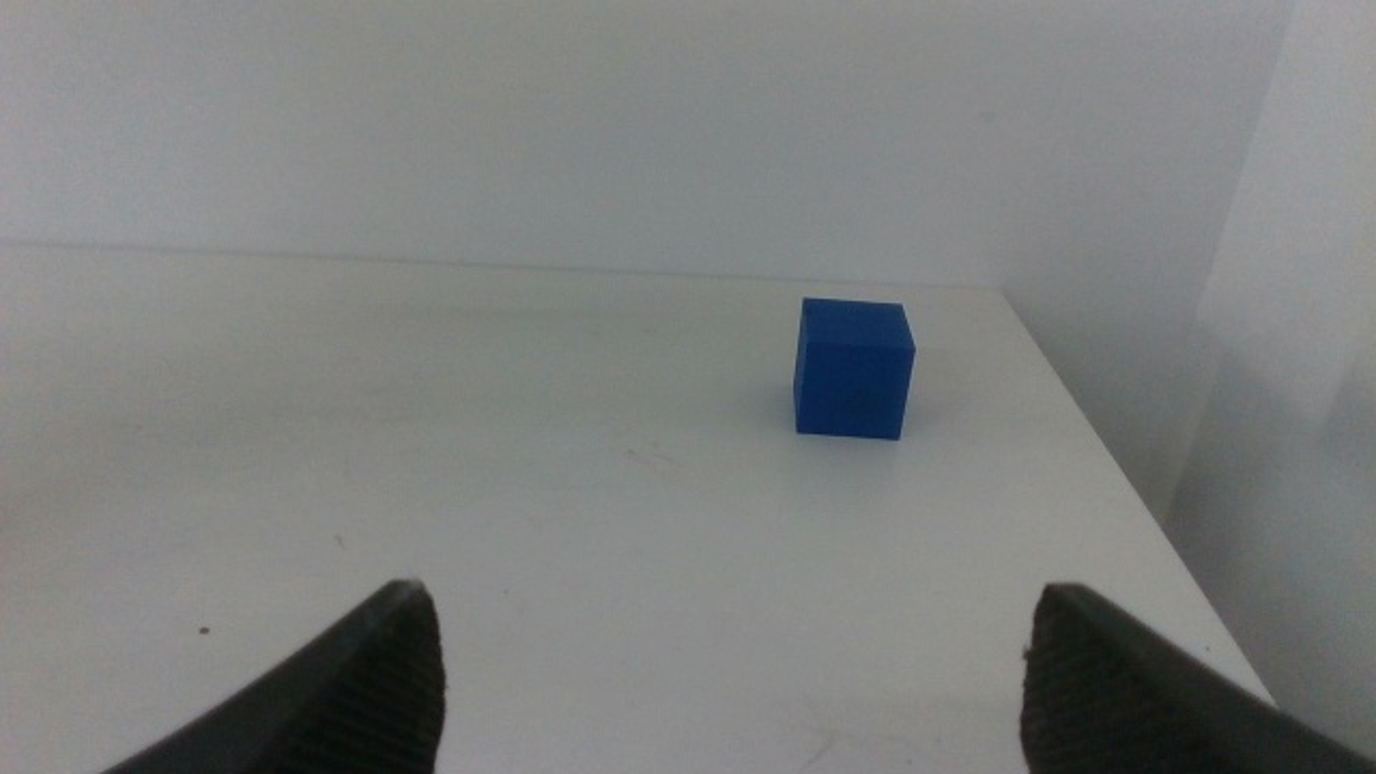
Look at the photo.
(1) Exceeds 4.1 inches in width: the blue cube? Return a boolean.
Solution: False
